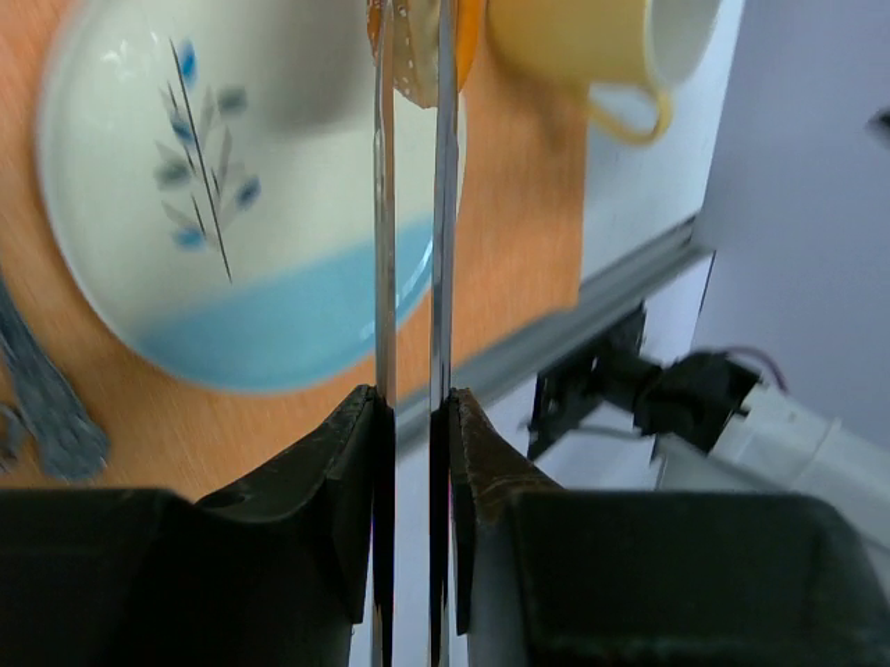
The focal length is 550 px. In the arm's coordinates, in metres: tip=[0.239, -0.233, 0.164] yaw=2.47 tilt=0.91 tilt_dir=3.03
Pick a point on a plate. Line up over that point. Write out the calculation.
Plate: pixel (180, 209)
Where the gripper would land: (192, 284)
Offset right in the picture ≈ 0.001 m
Offset up in the picture ≈ 0.033 m
Picture right, in the arm's axes = (cos(yaw), sin(yaw)) = (cos(2.47), sin(2.47)) = (-0.783, 0.622)
Picture up, in the arm's axes = (-sin(yaw), cos(yaw)) = (-0.622, -0.783)
Move = offset right · picture right + offset up · picture up = 0.001 · (-0.783, 0.622) + 0.033 · (-0.622, -0.783) = (-0.021, -0.025) m
Target = tip + move = (0.239, -0.233) + (-0.021, -0.025) = (0.218, -0.258) m
Length of the move = √((-0.021)² + (-0.025)²) = 0.033 m
Lined up before moving (within 0.02 m)? 0.033 ≥ 0.02, so no
